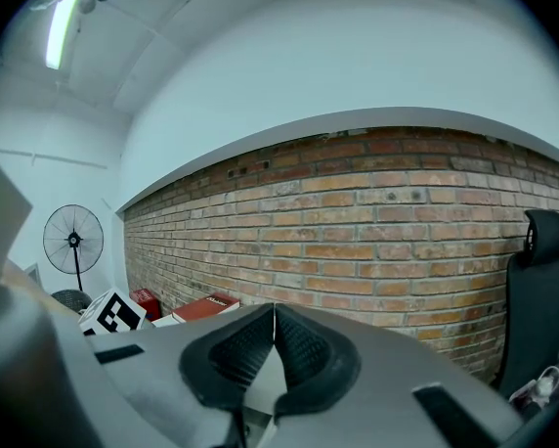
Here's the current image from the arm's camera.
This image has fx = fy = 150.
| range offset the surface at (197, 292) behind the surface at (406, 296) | 0.378 m |
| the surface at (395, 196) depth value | 0.391 m |
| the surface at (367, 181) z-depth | 0.428 m |
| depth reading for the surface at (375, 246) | 0.410 m |
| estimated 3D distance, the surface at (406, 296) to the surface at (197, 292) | 0.962 m |
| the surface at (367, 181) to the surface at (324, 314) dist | 0.468 m |
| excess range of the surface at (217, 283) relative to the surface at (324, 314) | 0.580 m |
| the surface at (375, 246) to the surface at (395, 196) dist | 0.172 m |
